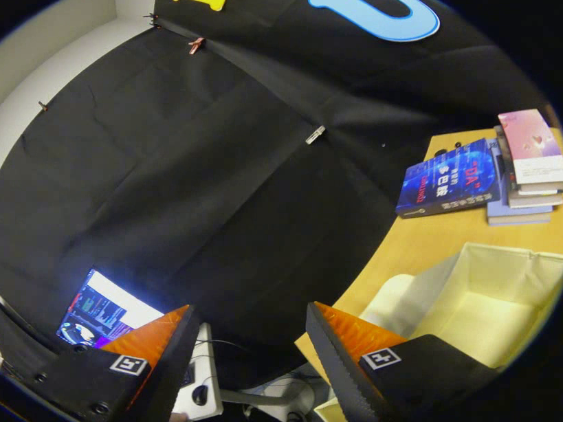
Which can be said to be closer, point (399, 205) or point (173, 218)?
point (399, 205)

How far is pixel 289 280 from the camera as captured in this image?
2.801 ft

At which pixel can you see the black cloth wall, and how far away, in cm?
[191,187], 75.9 cm

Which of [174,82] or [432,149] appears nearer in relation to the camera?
[432,149]

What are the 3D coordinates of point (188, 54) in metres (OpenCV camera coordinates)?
(-0.404, -0.863, 0.748)

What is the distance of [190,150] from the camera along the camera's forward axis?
0.754 meters

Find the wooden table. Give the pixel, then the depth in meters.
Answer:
(425,242), 0.419 meters

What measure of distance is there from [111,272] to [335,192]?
972 mm

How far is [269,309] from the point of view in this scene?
0.838 meters

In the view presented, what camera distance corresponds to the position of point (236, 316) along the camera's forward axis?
0.805m

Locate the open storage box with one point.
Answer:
(487, 297)

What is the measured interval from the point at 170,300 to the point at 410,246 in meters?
0.834

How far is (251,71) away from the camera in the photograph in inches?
31.92

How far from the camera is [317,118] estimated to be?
0.863 metres

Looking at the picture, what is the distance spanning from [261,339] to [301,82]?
1242 millimetres

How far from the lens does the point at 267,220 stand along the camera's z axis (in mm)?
831

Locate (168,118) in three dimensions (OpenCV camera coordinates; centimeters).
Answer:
(-43.1, -42.4, 73.6)

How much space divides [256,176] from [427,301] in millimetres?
705

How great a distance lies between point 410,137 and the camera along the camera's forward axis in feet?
2.314

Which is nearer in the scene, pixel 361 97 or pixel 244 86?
pixel 361 97
